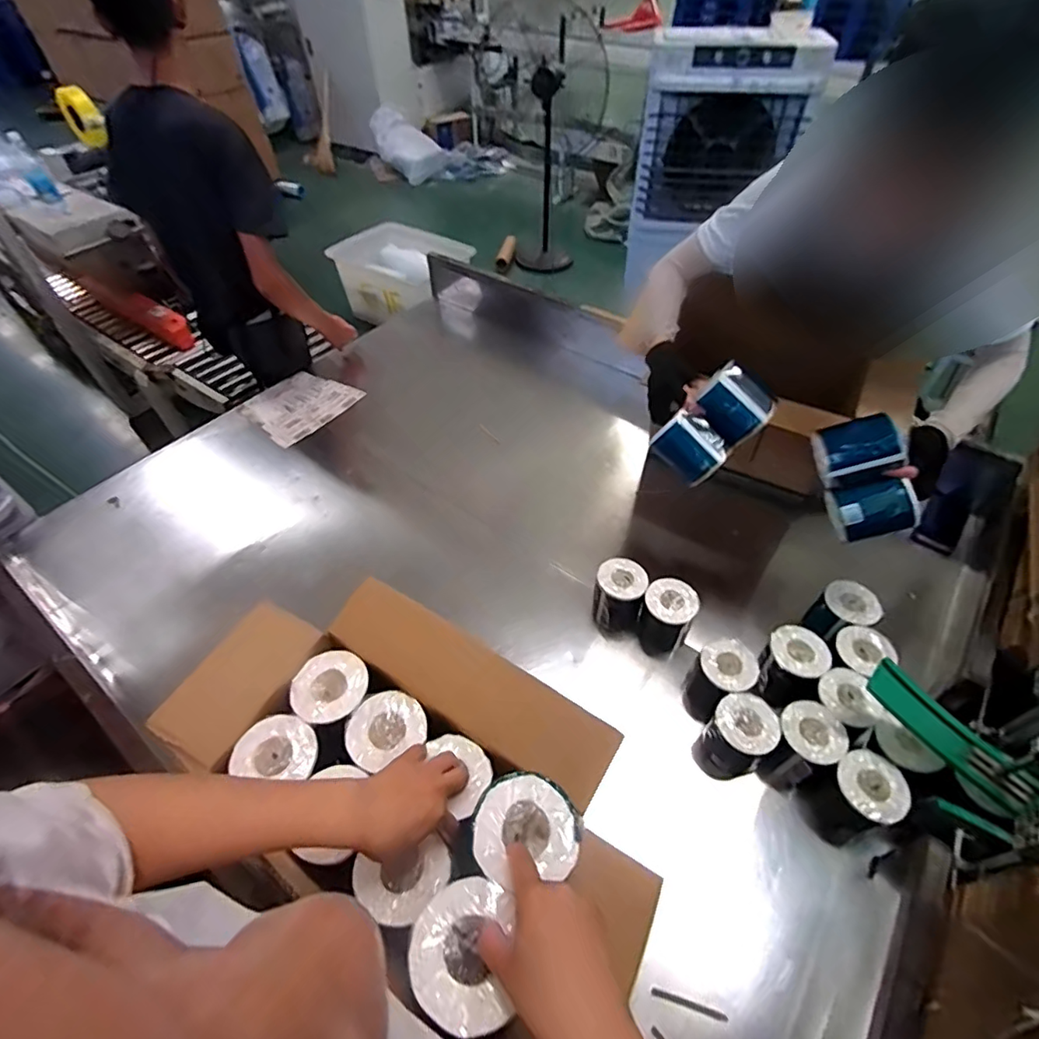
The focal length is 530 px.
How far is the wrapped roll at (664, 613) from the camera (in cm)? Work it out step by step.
Opposite edges: (684, 581), (647, 655)
True size ≈ 16.1 cm
Size in the image = √((684 − 647)² + (655 − 581)²) = 83 px
Distance = focal length × true size / size in the image = 530 × 16.1 / 83 = 102.8 cm
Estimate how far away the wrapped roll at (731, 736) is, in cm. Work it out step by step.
Opposite edges: (768, 704), (703, 771)
True size ≈ 15.7 cm
Size in the image = √((768 − 703)² + (771 − 704)²) = 93 px
Distance = focal length × true size / size in the image = 530 × 15.7 / 93 = 89.5 cm
